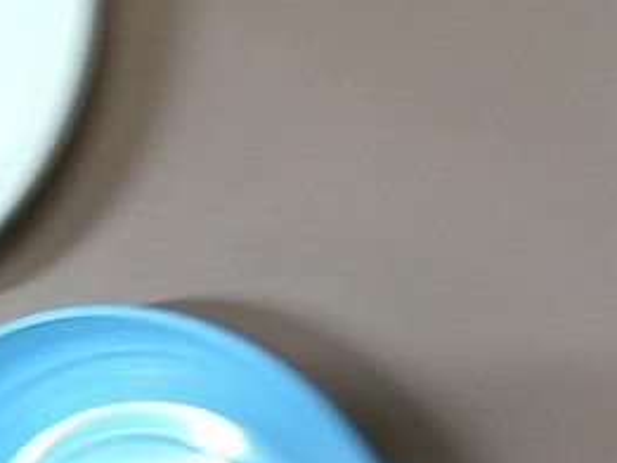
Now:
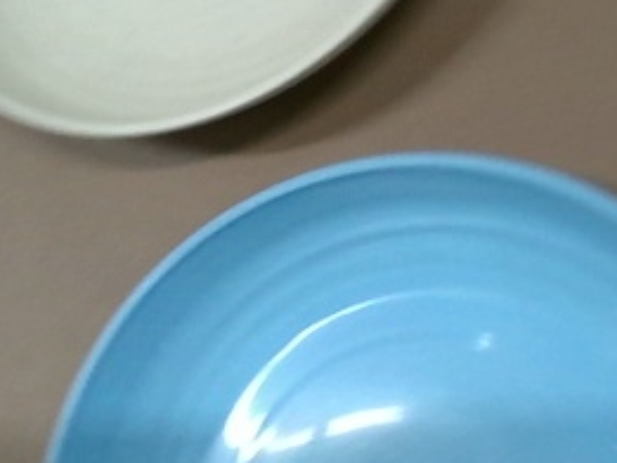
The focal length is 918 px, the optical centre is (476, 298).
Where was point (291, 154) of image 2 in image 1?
out of view
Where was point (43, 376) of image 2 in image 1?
out of view
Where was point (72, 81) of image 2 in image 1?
out of view
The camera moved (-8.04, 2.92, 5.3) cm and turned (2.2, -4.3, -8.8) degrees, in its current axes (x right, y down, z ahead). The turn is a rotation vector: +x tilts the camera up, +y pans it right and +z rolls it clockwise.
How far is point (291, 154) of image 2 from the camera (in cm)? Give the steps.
In image 1: out of view, so can't triangulate
Depth by eye: about 24.8 cm
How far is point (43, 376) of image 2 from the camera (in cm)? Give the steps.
In image 1: out of view, so can't triangulate
Depth by eye: about 26.5 cm
